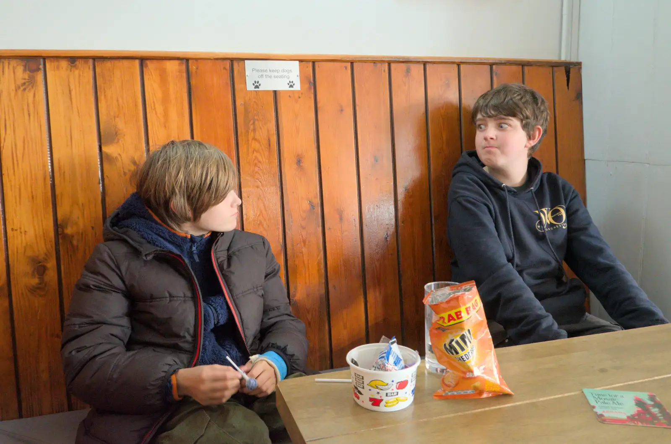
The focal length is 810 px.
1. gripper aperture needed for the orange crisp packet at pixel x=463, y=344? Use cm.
11.7 cm
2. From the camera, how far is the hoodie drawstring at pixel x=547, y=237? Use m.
2.446 m
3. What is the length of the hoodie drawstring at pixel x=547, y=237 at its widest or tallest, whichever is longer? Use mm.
305 mm
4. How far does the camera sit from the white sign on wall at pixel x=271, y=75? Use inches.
93.0 in
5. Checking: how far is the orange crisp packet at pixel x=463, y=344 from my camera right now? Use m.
1.580 m
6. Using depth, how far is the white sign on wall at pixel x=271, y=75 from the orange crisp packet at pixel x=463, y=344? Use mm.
1118 mm
